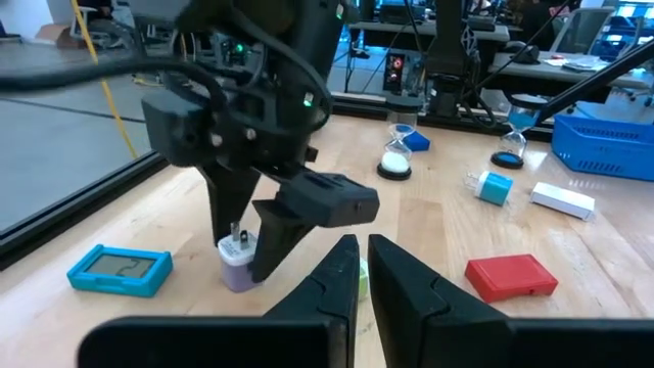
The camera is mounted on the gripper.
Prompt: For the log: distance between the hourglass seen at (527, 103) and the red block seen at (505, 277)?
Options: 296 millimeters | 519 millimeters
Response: 296 millimeters

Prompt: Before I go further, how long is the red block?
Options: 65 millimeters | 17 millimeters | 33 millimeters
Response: 65 millimeters

